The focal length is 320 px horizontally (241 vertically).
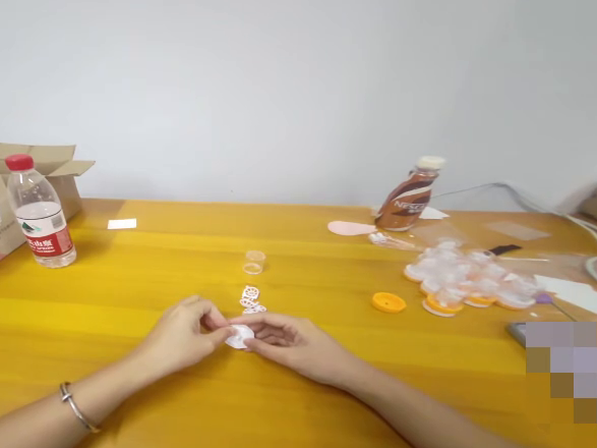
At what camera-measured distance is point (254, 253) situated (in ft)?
1.570

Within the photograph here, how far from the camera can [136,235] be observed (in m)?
0.520

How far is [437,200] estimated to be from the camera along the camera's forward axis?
3.238ft

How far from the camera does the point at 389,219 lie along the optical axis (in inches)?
27.07

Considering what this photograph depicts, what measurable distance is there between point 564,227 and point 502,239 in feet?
0.511

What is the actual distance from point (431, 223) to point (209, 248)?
422 millimetres

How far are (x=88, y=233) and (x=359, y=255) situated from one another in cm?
46.6

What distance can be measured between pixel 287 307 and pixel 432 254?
235 mm

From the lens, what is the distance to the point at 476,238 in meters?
0.709

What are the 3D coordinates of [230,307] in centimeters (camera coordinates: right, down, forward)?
(-8.2, 14.1, 41.0)

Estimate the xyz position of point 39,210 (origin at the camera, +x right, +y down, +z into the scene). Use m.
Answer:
(-0.339, -0.029, 0.347)

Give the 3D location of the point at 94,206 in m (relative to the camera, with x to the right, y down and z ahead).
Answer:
(-0.419, -0.055, 0.592)

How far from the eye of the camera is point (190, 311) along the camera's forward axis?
0.983 feet

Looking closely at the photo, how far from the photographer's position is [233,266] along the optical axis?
502 mm

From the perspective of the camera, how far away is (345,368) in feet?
1.034

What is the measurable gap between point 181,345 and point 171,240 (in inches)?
11.94

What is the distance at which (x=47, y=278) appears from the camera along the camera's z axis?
1.233 ft
